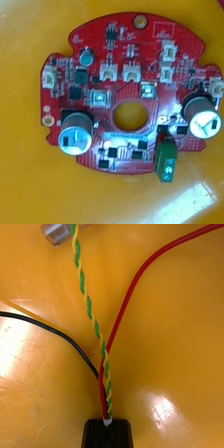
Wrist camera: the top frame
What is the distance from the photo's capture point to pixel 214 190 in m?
0.205

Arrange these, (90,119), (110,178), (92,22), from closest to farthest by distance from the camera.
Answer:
(92,22), (90,119), (110,178)

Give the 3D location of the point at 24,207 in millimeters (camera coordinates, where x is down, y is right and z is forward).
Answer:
(54, -50, 205)

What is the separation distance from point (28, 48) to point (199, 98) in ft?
0.295

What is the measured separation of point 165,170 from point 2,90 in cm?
9.3

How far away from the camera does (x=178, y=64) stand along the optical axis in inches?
6.53

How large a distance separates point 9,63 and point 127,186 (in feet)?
0.309

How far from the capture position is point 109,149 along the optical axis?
18.9 cm

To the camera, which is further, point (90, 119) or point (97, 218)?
point (97, 218)

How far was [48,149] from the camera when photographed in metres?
0.193

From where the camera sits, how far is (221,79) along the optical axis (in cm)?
17.0

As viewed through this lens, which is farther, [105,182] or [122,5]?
[105,182]

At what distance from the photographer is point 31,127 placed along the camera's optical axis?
0.188m

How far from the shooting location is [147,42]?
161 mm

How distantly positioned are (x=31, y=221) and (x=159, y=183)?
7.7 centimetres

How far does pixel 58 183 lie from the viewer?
0.656 feet

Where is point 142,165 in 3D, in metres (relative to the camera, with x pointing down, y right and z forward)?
(0.030, 0.017, 0.194)

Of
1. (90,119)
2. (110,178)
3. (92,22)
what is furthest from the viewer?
(110,178)

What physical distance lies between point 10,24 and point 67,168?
83mm

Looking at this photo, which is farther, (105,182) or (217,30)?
(105,182)

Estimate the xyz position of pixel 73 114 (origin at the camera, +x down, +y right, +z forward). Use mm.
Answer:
(1, -19, 175)

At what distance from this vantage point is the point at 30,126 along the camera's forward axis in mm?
188
